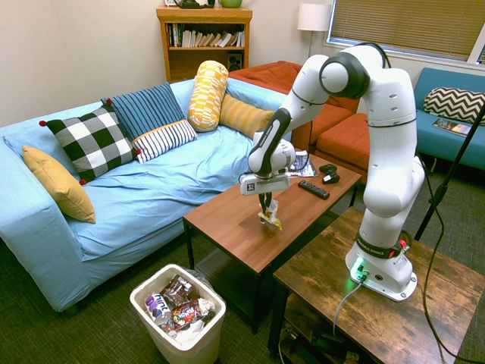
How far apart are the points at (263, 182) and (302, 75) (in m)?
0.466
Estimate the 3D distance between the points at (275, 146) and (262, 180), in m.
0.247
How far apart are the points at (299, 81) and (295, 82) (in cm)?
2.1
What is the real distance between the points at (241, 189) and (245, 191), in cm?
1.7
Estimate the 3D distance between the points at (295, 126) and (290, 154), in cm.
15.7
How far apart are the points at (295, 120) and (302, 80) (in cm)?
11.5
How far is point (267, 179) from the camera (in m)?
1.160
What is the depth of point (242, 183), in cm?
116.1
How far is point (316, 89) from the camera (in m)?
0.821
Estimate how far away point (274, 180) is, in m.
1.188
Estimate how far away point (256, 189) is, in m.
1.180
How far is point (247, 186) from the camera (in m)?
1.165
